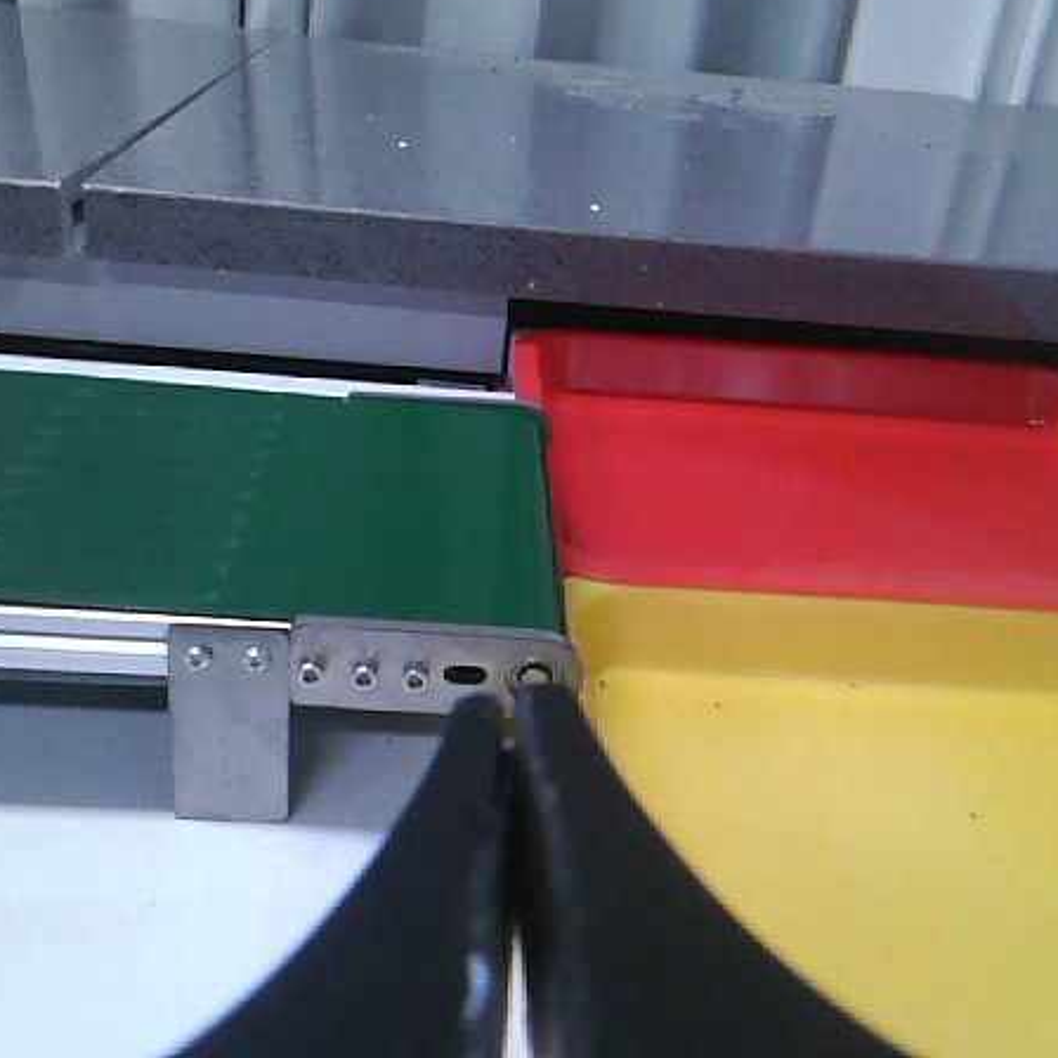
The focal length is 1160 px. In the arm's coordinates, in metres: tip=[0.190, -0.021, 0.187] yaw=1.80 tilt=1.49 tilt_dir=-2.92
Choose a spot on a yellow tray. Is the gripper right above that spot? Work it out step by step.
Yellow tray: pixel (990, 820)
Spot straight below the gripper: below the image
Offset right in the image ≈ 0.153 m
Offset up in the image ≈ 0.194 m
Image right, in the arm's axes = (cos(yaw), sin(yaw)) = (cos(1.80), sin(1.80)) = (-0.227, 0.974)
Image up, in the arm's axes = (-sin(yaw), cos(yaw)) = (-0.974, -0.227)
Move = offset right * image right + offset up * image up = 0.153 * (-0.227, 0.974) + 0.194 * (-0.974, -0.227) = (-0.224, 0.105) m
New position = tip + move = (0.190, -0.021) + (-0.224, 0.105) = (-0.034, 0.084) m
Length of the move = sqrt((-0.224)^2 + 0.105^2) = 0.247 m
Lined up (within 0.02 m)? 0.247 >= 0.02, so no
